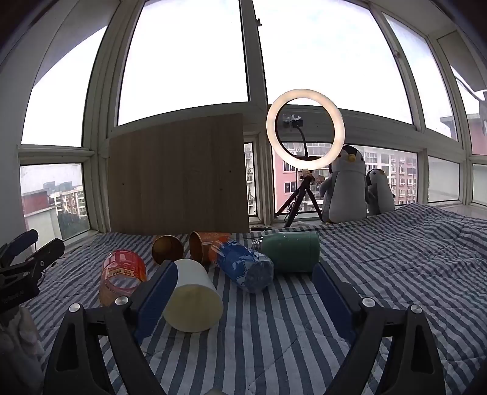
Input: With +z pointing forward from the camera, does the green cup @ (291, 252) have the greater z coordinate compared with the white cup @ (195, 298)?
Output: Yes
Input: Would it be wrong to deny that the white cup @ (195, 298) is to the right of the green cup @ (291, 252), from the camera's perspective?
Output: No
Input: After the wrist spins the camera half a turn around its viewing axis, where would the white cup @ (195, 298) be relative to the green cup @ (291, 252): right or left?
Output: Right
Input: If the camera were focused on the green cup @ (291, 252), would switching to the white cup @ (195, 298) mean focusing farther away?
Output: No
